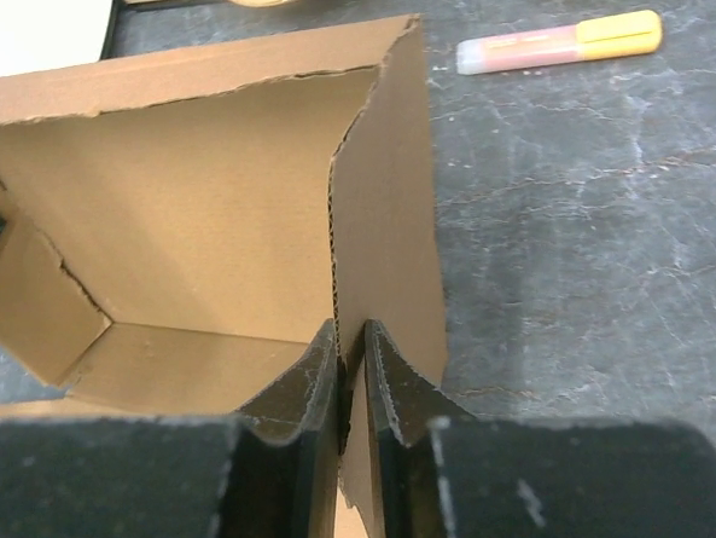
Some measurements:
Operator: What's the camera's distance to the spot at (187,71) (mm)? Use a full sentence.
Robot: The spot at (187,71) has a depth from the camera of 166 mm.
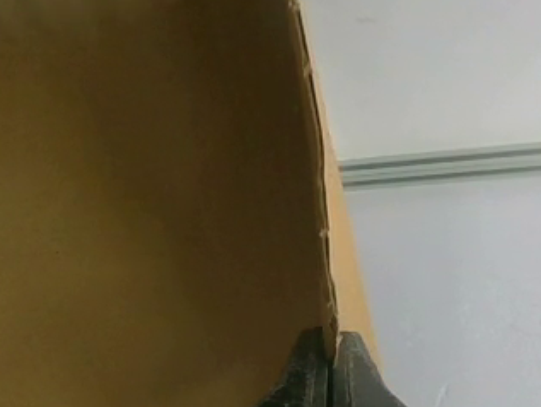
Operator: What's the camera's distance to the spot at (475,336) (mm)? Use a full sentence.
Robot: The spot at (475,336) has a depth from the camera of 660 mm.
